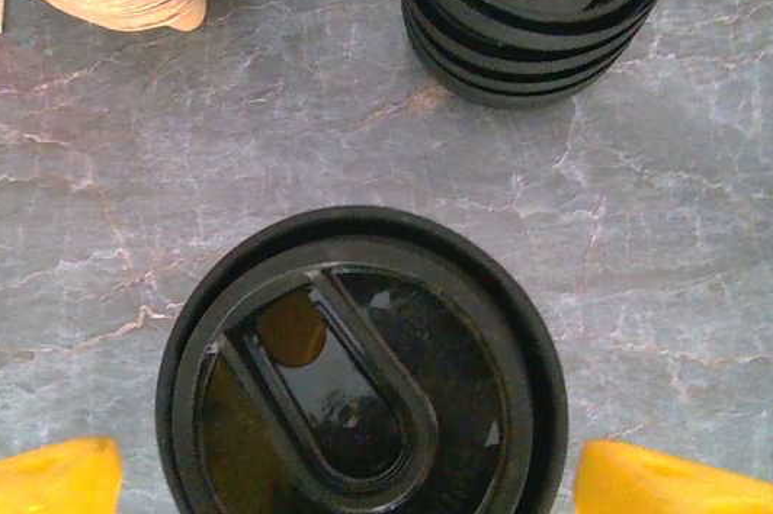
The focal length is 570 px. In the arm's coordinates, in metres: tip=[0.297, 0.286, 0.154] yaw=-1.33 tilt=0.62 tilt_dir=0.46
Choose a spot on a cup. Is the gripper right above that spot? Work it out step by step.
Cup: at (361, 411)
Where the gripper would land: (367, 444)
Gap right in the picture ≈ -0.001 m
Gap up in the picture ≈ 0.006 m
Picture right, in the arm's axes = (cos(yaw), sin(yaw)) = (cos(-1.33), sin(-1.33)) = (0.238, -0.971)
Picture up, in the arm's axes = (-sin(yaw), cos(yaw)) = (0.971, 0.238)
Move = gap right * picture right + gap up * picture up = -0.001 * (0.238, -0.971) + 0.006 * (0.971, 0.238) = (0.006, 0.002) m
New position = tip + move = (0.297, 0.286) + (0.006, 0.002) = (0.303, 0.288) m
Distance to move = sqrt(0.006^2 + 0.002^2) = 0.006 m
Lined up (within 0.02 m)? 0.006 < 0.02, so yes
